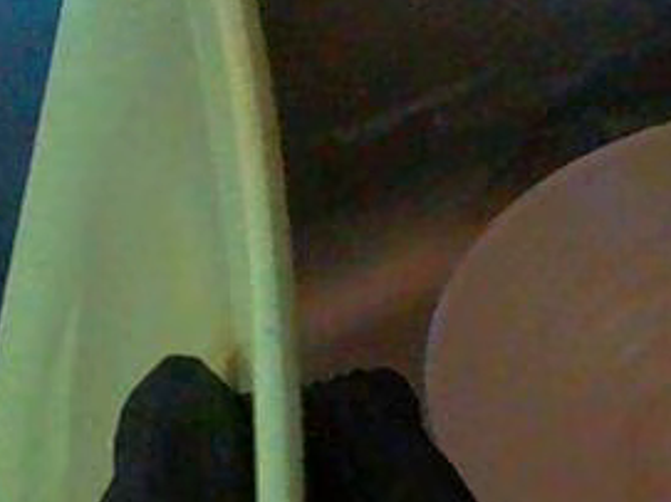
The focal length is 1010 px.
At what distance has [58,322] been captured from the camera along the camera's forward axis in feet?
0.625

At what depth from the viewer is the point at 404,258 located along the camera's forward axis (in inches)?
14.04

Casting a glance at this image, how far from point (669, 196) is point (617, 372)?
0.052 metres

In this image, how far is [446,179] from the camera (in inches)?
14.01

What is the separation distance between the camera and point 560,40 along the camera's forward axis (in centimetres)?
33.2

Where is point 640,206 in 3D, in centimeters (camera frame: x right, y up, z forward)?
(8.6, 1.2, 30.1)

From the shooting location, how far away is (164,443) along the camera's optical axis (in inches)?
2.93

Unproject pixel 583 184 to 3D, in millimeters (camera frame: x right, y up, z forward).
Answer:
(69, 18, 296)

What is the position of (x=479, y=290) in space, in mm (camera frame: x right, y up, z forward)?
(39, -12, 287)

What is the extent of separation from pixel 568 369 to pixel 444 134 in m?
0.094

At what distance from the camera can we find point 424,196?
1.169ft

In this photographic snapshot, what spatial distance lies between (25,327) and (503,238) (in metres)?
0.144

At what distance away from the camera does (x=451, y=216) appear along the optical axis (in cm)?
35.7

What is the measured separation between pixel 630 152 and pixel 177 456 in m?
0.243

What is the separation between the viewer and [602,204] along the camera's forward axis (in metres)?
0.299

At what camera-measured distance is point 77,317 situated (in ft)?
0.600
